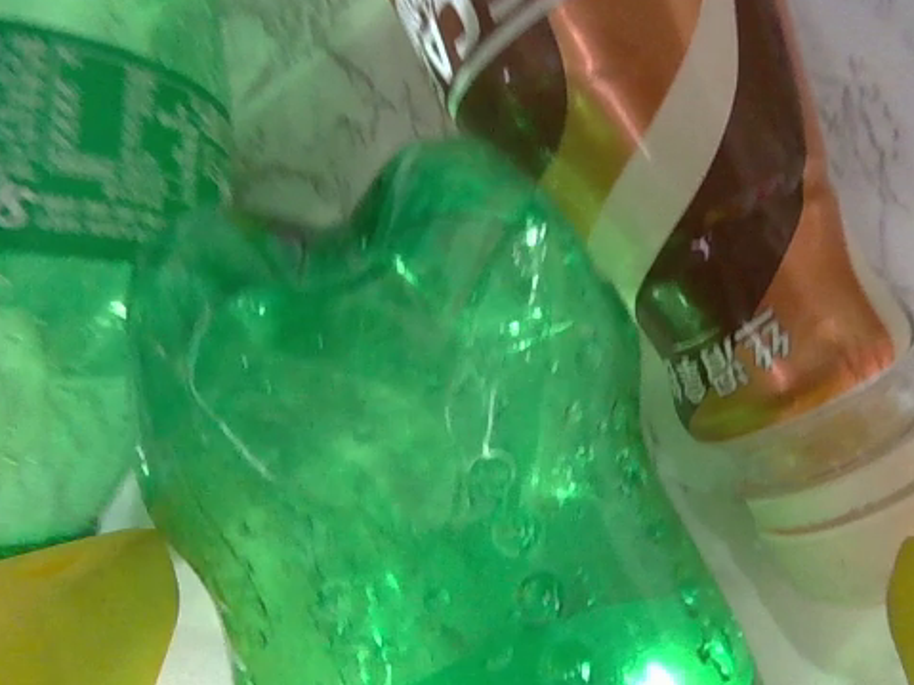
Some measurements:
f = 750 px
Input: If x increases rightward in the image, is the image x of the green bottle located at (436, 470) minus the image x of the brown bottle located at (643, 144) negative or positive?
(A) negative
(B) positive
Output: A
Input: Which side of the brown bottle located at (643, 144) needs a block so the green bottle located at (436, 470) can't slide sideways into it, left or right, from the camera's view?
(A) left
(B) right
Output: A
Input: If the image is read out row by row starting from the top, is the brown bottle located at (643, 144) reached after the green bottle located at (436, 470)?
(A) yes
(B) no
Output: B
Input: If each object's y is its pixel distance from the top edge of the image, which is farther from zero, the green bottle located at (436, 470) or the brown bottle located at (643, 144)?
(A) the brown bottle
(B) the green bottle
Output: B
